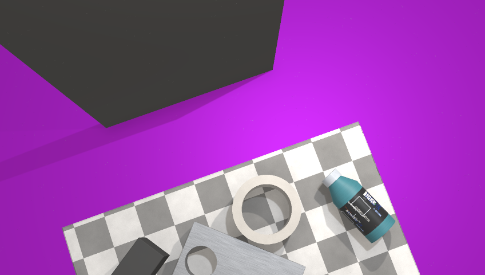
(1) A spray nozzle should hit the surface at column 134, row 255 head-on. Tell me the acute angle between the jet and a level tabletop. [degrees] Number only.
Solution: 90
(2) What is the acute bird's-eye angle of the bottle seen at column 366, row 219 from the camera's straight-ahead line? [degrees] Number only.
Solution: 42
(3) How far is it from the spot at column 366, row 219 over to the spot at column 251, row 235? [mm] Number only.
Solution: 175
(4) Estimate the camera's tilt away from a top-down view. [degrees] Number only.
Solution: 10
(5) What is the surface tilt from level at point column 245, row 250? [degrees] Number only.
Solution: 0
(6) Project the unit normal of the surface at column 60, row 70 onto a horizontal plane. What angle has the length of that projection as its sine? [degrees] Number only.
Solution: 90
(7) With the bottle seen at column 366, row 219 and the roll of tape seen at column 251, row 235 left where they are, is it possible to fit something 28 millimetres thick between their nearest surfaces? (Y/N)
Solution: Y
